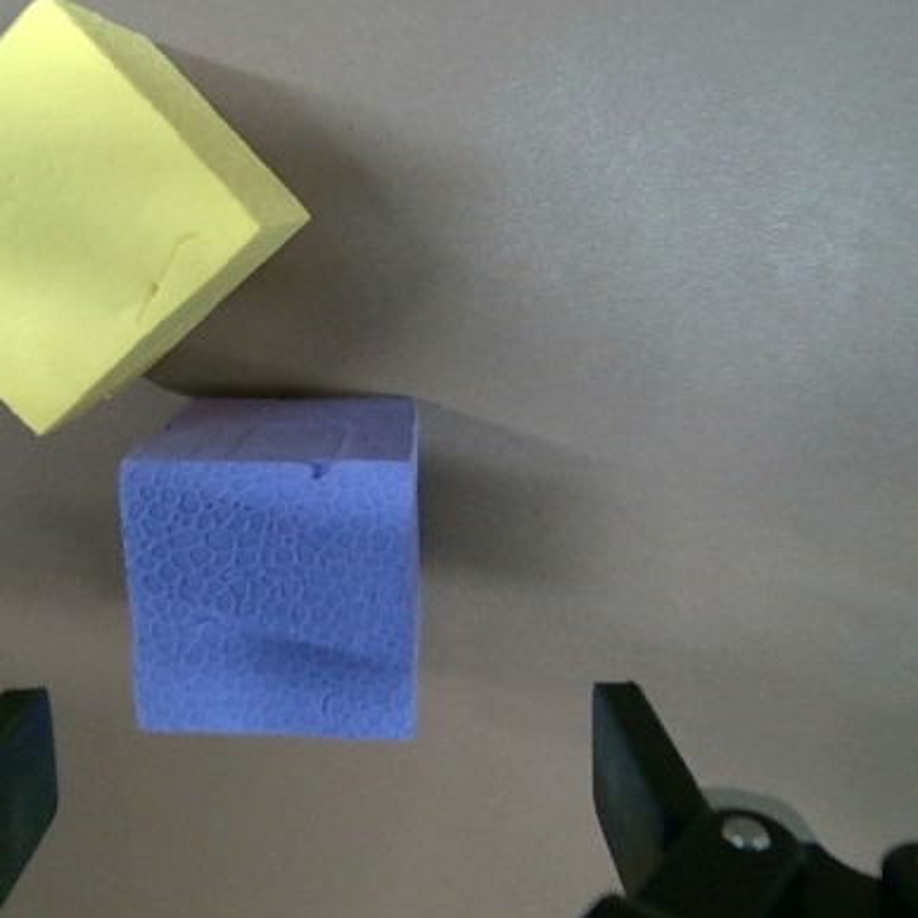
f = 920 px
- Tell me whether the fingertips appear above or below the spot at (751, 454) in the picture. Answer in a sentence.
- In the picture, the fingertips are below the spot at (751, 454).
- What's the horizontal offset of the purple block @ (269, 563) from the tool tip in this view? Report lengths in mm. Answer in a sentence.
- Seen from the wrist camera, the purple block @ (269, 563) is offset from the fingertips by 12 millimeters left.
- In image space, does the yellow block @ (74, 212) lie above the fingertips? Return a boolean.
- True.
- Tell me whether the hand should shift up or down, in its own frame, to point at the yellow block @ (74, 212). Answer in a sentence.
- For pointing at the yellow block @ (74, 212), the required vertical shift in gripper coordinates is up.
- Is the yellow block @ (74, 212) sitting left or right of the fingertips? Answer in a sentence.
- With respect to the fingers, the yellow block @ (74, 212) is located on the left.
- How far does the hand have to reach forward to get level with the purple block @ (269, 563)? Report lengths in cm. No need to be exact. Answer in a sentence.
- Moving straight along its axis, the tool tip reaches the level of the purple block @ (269, 563) after 2 centimeters.
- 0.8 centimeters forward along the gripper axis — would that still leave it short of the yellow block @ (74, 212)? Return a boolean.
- True
